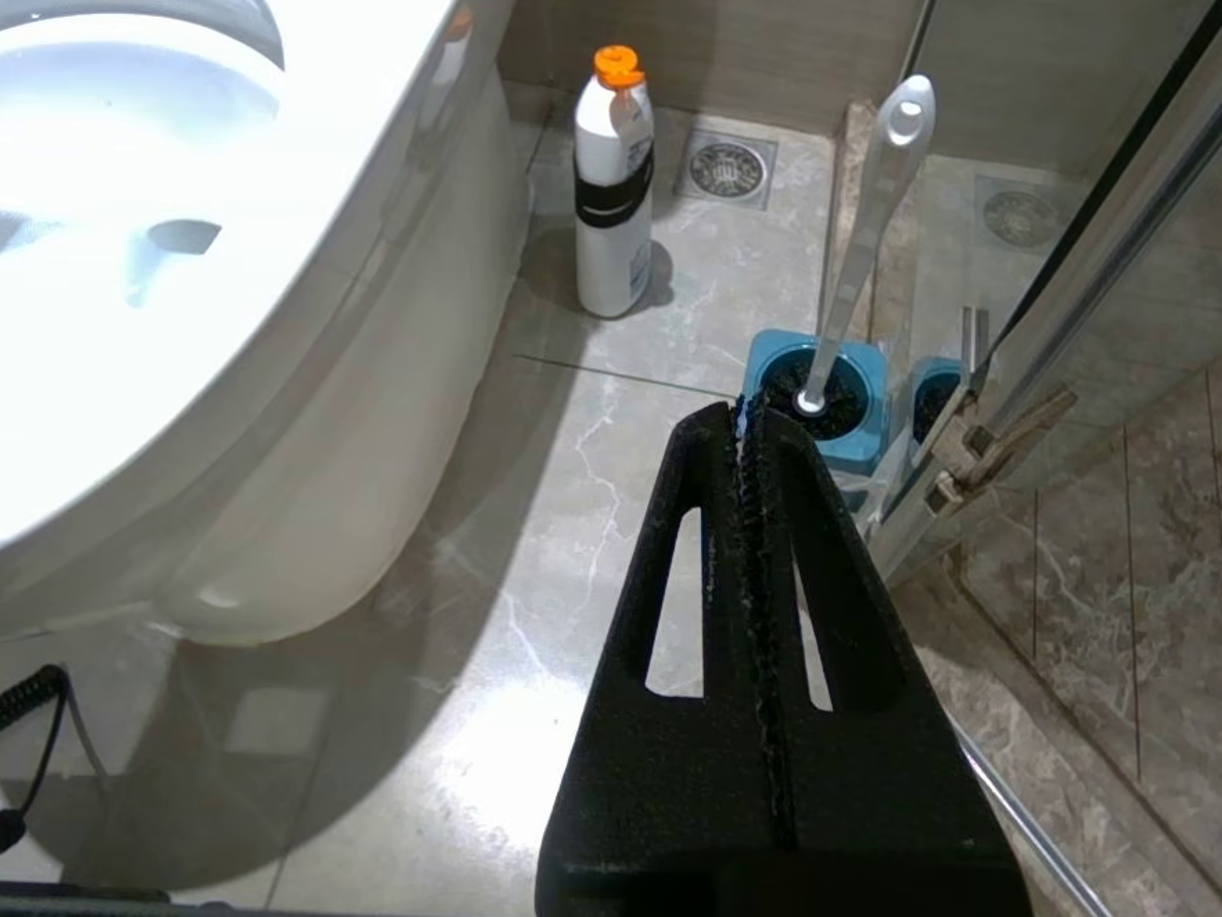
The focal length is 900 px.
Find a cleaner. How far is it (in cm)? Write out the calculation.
Pixel: (617, 128)
Opposite edges: (575, 182), (651, 182)
Span in the image = 651 − 575 = 76 px
True span ≈ 6.1 cm
Depth = focal length × true span / span in the image = 900 × 6.1 / 76 = 72.2 cm
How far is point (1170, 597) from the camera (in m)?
0.74
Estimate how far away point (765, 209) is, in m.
0.94
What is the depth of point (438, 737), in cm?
67.1
